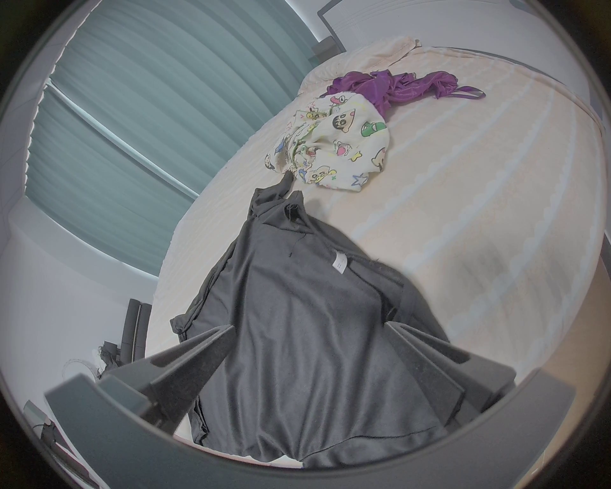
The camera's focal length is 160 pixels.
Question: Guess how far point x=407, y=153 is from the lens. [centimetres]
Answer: 21.8

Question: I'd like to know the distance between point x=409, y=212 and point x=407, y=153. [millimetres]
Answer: 117

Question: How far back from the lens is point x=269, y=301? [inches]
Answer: 9.6

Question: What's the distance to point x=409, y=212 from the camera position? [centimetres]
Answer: 18.2

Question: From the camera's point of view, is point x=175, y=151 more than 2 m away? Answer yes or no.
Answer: no

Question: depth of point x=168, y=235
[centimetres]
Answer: 164.0

